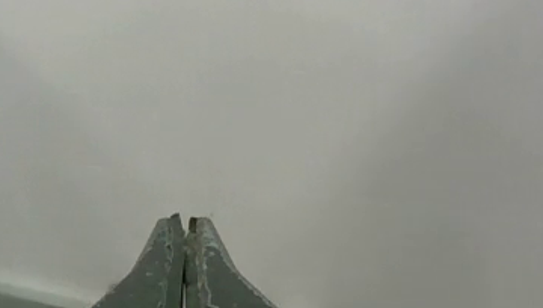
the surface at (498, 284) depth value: 689 mm
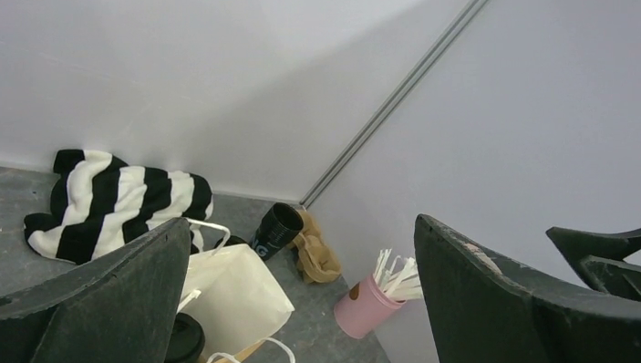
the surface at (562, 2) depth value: 872 mm
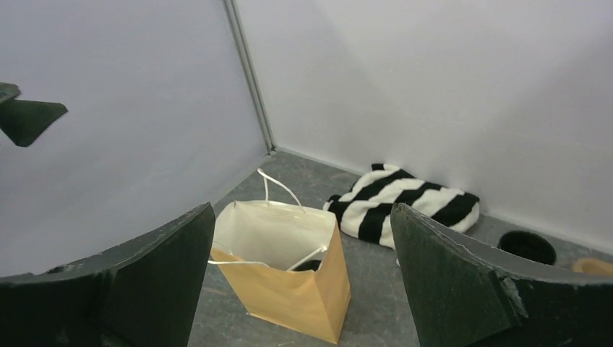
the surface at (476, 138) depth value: 743 mm
